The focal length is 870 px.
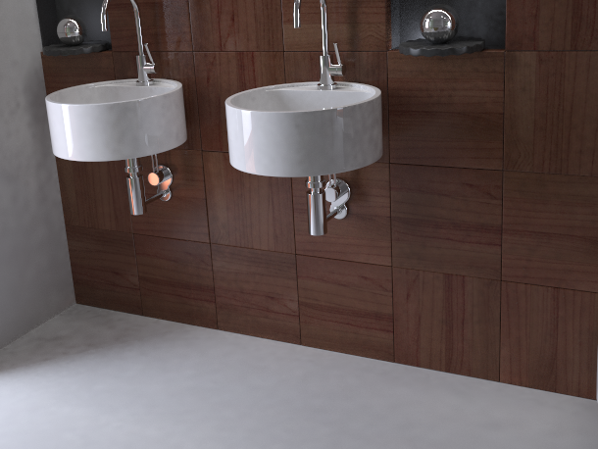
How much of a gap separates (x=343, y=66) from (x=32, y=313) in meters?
1.45

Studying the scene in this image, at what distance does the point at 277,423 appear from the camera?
242cm

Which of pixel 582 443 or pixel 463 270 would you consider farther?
pixel 463 270

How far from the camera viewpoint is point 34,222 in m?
3.00

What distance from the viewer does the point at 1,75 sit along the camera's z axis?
2.78 m

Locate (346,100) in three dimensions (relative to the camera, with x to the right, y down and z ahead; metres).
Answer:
(0.13, -0.34, 2.41)

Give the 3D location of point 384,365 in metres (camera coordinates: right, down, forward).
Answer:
(0.26, 0.43, 2.70)

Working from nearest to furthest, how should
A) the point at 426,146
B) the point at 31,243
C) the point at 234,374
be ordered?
the point at 426,146 < the point at 234,374 < the point at 31,243

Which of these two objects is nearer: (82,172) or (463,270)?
(463,270)

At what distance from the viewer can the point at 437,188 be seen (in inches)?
97.1

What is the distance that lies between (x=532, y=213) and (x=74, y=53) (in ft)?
4.91

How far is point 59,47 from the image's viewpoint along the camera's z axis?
2827 mm

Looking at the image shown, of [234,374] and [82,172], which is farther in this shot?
[82,172]

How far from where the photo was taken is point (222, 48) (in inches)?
103

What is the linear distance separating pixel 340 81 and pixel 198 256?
32.0 inches

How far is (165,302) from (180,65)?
2.81 feet

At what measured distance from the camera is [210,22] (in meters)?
2.61

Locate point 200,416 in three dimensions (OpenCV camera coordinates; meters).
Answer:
(-0.28, 0.54, 2.46)

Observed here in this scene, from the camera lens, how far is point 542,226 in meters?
2.37

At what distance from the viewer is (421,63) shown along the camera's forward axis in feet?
7.78

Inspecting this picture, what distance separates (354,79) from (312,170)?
1.37 ft

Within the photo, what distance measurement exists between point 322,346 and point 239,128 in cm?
89

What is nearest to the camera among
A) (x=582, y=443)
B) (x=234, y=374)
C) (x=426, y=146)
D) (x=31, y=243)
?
(x=582, y=443)
